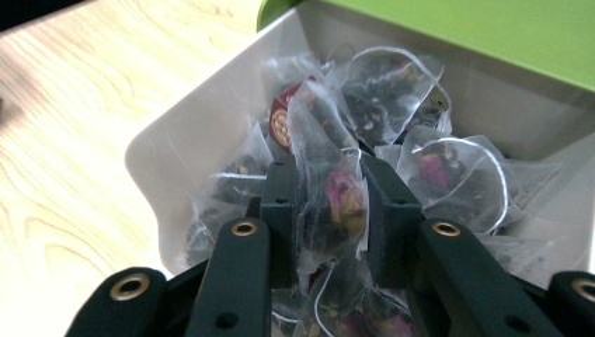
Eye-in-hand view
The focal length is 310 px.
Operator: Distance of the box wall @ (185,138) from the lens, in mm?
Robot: 124 mm
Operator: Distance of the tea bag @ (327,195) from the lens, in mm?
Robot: 88 mm
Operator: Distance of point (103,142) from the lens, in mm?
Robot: 247 mm
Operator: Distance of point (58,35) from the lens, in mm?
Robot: 338 mm
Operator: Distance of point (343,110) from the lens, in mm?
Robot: 131 mm
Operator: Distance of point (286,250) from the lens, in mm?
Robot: 77 mm
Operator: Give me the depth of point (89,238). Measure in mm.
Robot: 198 mm
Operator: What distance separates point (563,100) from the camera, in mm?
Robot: 125 mm
